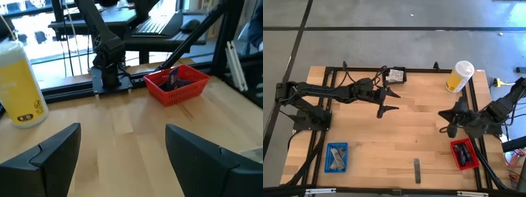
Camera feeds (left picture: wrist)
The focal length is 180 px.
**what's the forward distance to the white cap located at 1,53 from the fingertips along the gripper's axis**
29.1 centimetres along the approach axis.

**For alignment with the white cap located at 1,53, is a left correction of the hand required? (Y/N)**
Y

